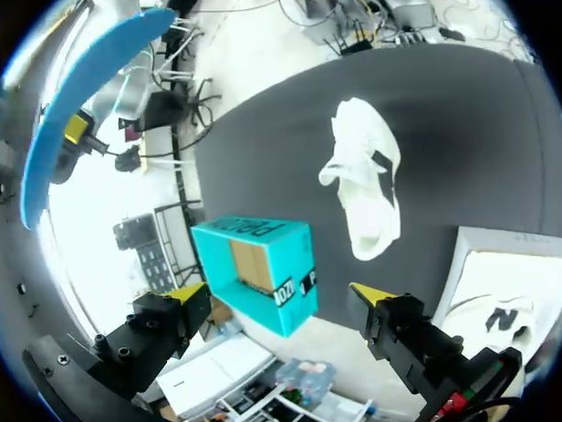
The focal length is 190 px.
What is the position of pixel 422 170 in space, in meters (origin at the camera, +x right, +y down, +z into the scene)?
(0.262, -0.077, 0.281)

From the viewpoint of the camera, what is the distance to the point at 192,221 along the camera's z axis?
114.27 inches

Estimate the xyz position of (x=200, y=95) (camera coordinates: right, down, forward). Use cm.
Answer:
(-106.1, -152.8, 205.1)

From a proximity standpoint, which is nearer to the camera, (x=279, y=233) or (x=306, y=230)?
(x=279, y=233)

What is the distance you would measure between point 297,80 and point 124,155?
2872 millimetres

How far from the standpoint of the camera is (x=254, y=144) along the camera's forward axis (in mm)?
555

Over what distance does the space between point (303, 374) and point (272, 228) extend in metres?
2.245

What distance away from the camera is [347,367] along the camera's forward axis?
1499mm

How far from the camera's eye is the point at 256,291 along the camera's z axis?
2.227 ft

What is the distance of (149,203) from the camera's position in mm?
2473

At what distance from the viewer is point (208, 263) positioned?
2.273 ft

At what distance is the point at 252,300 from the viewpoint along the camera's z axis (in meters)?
0.626

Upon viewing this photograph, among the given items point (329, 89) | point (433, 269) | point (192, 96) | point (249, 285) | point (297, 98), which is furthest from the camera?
point (192, 96)

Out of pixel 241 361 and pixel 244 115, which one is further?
pixel 241 361

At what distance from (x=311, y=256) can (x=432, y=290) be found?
1.071 feet

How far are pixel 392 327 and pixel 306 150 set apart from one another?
0.431 metres

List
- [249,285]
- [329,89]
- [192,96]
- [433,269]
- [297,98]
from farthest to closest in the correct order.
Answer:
[192,96]
[249,285]
[297,98]
[329,89]
[433,269]

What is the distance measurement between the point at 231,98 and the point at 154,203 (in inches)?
77.88

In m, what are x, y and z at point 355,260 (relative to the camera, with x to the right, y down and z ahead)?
(0.177, 0.118, 0.425)

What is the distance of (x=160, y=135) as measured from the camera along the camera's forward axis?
2514mm

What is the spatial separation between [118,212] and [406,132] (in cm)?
317.8

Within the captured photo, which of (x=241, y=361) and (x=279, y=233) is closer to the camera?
(x=279, y=233)

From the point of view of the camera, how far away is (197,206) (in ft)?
8.649
